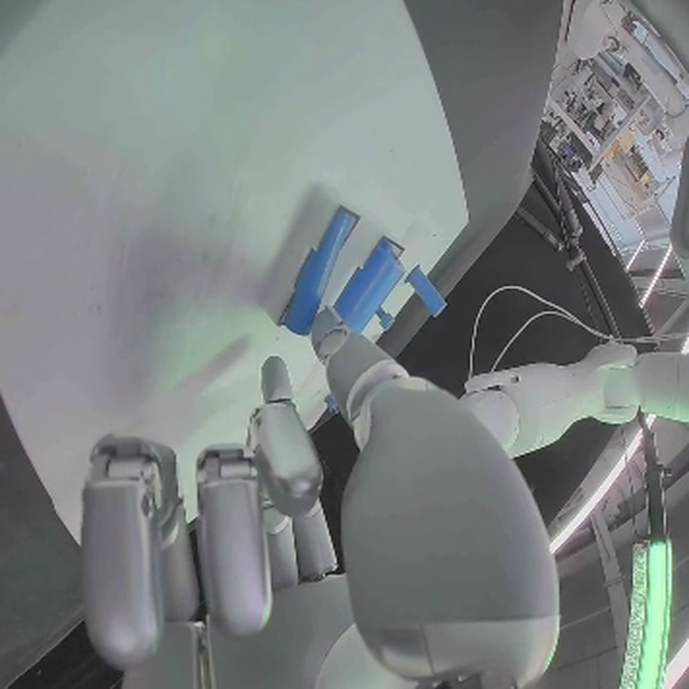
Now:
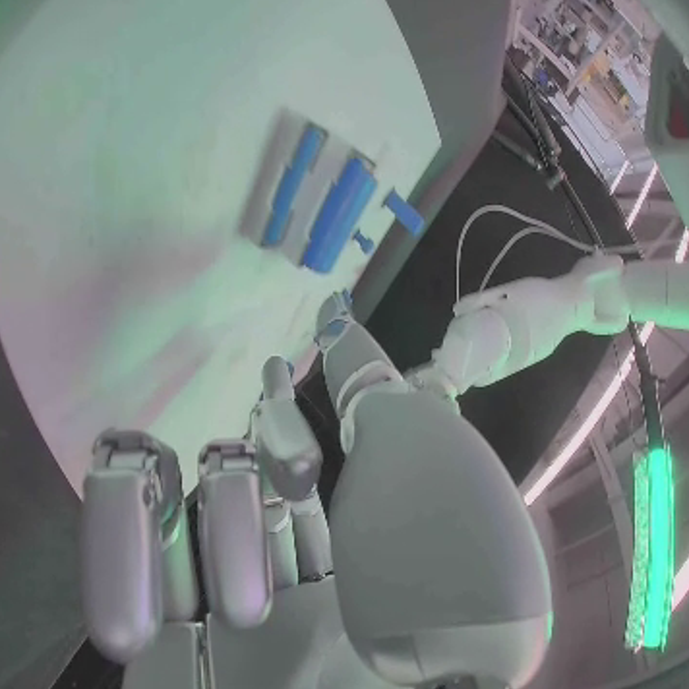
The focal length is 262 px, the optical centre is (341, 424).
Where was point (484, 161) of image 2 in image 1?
[506, 240]
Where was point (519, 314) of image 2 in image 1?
[529, 398]
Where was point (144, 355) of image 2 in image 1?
[151, 410]
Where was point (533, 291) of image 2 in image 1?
[545, 376]
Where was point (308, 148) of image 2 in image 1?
[337, 231]
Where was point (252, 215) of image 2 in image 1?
[274, 292]
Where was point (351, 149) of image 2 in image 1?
[381, 237]
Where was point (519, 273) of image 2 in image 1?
[533, 358]
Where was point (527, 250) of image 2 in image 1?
[541, 333]
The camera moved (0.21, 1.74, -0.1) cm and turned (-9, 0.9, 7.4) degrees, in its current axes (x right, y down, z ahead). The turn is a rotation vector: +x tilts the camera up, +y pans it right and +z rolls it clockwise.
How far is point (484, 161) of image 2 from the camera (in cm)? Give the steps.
In image 1: (506, 240)
Lens distortion: too large to triangulate
Depth ≈ 49.9 cm
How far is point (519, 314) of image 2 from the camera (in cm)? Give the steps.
In image 1: (529, 398)
Lens distortion: too large to triangulate
Depth ≈ 32.8 cm
